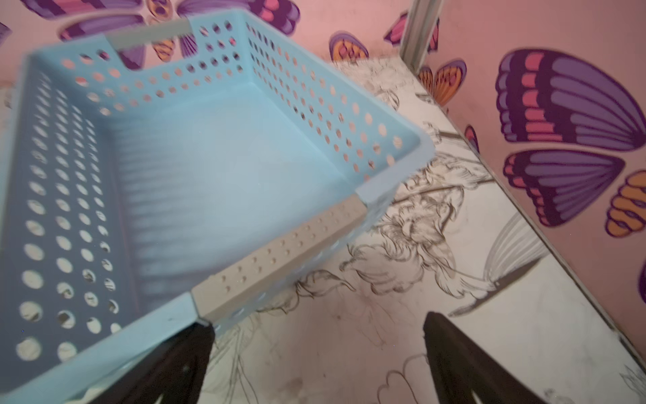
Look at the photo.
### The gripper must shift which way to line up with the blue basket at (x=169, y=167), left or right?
left

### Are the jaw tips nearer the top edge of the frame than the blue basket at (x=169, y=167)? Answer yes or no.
no

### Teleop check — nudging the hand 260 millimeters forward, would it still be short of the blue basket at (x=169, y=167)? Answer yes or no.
no

